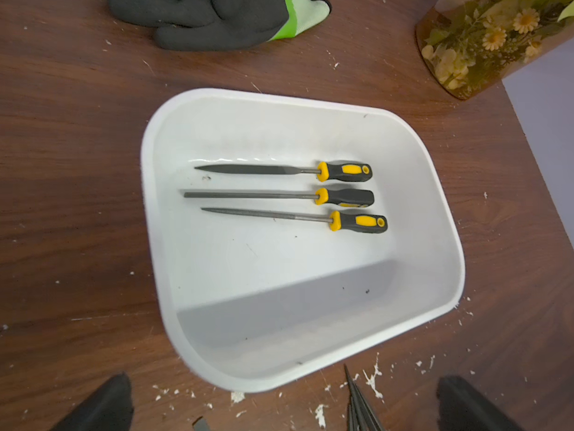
The separation between the fingertips and the black glove seen at (x=216, y=2) measures 0.29 metres.
